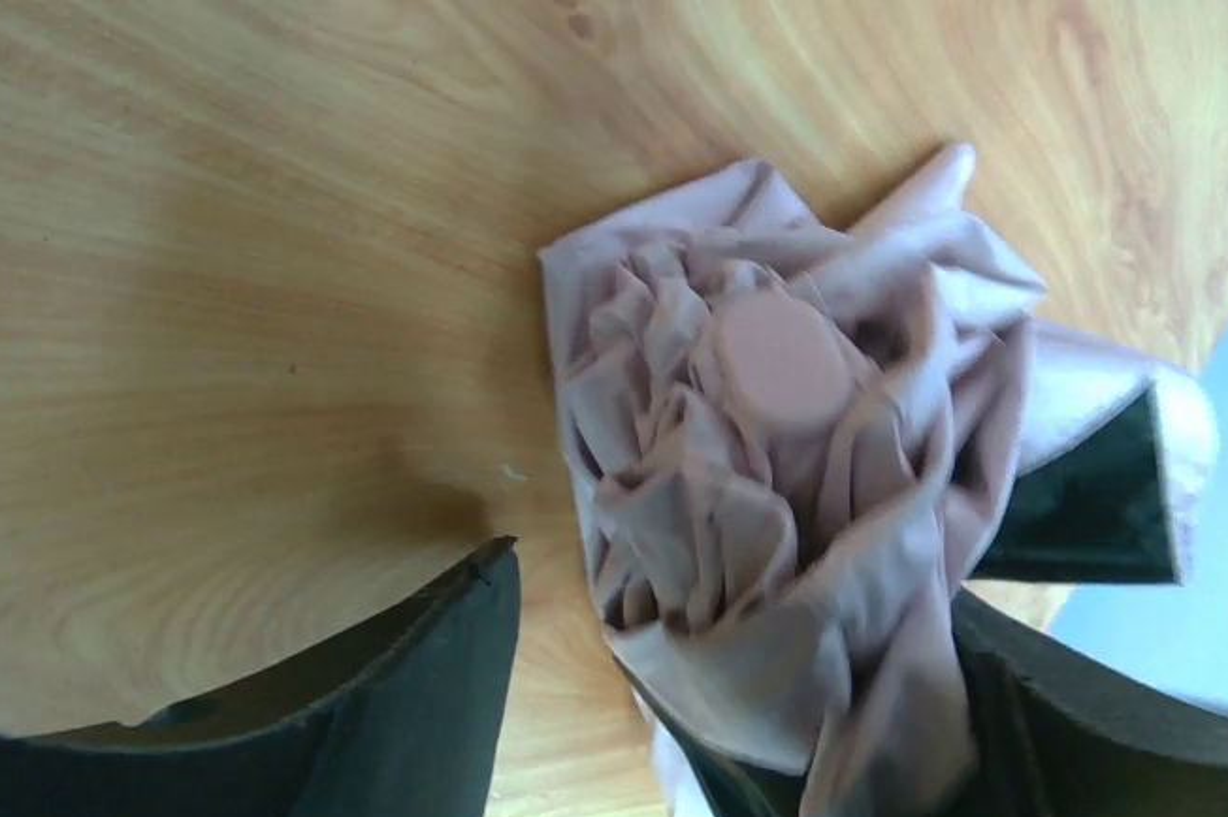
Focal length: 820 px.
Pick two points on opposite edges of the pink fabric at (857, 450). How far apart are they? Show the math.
True size ≈ 8.8 cm
Opposite edges: (629, 668), (1038, 278)
Size in pixels = √((1038 − 629)² + (668 − 278)²) = 565 px
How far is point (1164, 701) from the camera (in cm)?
8.4
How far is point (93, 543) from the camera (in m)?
0.100
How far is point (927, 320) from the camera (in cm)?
11.1
